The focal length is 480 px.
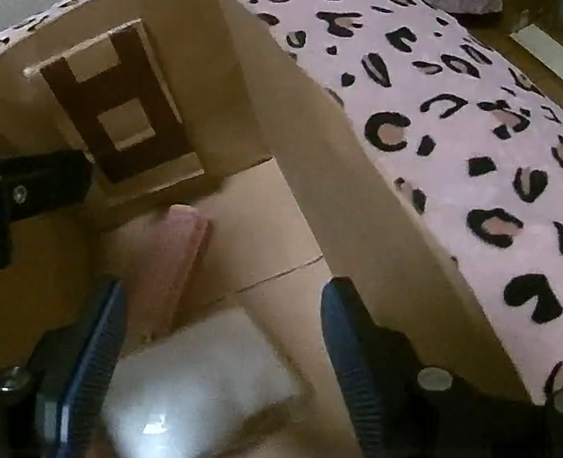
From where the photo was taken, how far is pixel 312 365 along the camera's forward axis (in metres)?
0.255

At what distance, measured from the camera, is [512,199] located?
288 millimetres

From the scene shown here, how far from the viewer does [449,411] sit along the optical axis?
74 mm

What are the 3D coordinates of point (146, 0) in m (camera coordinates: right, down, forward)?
(-0.059, -0.101, 0.188)

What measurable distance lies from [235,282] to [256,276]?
0.013 metres

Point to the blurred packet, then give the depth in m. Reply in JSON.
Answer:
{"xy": [199, 399], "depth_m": 0.208}

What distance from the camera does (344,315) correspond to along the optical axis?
0.349ft

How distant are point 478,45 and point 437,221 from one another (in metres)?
0.234

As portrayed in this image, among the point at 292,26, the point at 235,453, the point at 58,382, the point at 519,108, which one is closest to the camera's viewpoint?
the point at 58,382

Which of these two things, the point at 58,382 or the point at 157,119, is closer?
the point at 58,382

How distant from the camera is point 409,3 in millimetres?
433

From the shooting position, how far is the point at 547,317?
9.73 inches

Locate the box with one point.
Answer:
(309, 119)

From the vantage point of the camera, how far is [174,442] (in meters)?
0.200

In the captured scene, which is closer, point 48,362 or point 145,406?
point 48,362

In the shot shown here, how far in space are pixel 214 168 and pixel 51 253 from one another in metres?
0.113

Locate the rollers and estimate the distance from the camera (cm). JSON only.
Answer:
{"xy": [172, 252], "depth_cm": 28.0}

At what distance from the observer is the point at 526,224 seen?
27.5 centimetres

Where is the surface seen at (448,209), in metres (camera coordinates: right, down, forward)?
(0.105, -0.010, 0.288)
